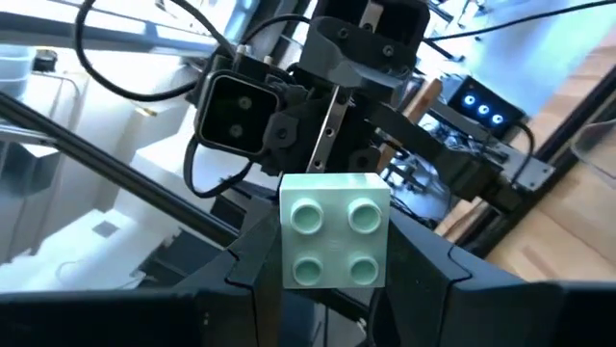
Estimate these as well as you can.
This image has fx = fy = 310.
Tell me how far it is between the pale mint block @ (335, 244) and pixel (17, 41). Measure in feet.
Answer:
8.0
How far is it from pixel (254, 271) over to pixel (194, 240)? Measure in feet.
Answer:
12.7
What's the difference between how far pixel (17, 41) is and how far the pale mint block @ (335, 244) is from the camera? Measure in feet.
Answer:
5.4
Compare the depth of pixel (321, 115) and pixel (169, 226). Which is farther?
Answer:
pixel (169, 226)
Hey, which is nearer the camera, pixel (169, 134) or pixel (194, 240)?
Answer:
pixel (194, 240)
